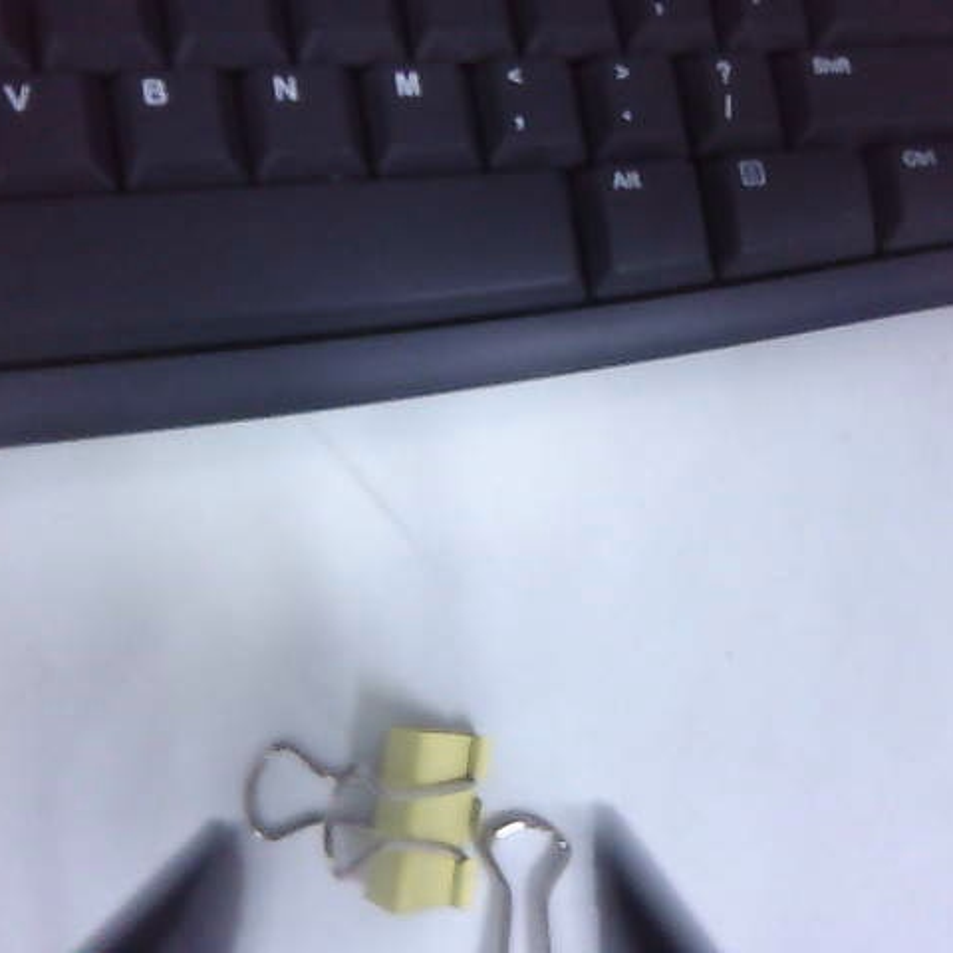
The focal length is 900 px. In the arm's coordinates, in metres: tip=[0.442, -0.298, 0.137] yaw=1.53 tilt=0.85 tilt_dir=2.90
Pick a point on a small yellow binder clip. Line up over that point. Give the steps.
Small yellow binder clip: at (423, 816)
Where the gripper would land: (375, 818)
Gap right in the picture ≈ 0.008 m
Gap up in the picture ≈ 0.000 m
Picture right, in the arm's axes = (cos(yaw), sin(yaw)) = (cos(1.53), sin(1.53)) = (0.041, 0.999)
Picture up, in the arm's axes = (-sin(yaw), cos(yaw)) = (-0.999, 0.041)
Move = gap right · picture right + gap up · picture up = 0.008 · (0.041, 0.999) + 0.000 · (-0.999, 0.041) = (0.000, 0.008) m
New position = tip + move = (0.442, -0.298) + (0.000, 0.008) = (0.442, -0.290) m
Length of the move = √(0.000² + 0.008²) = 0.008 m
Lined up to begin with (within 0.02 m)? 0.008 < 0.02, so yes
